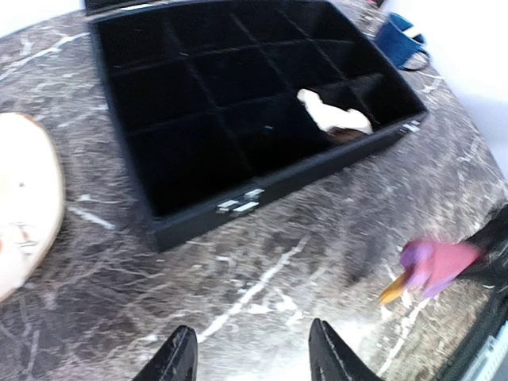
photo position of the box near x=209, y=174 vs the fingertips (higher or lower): Higher.
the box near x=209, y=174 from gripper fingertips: 7.2 in.
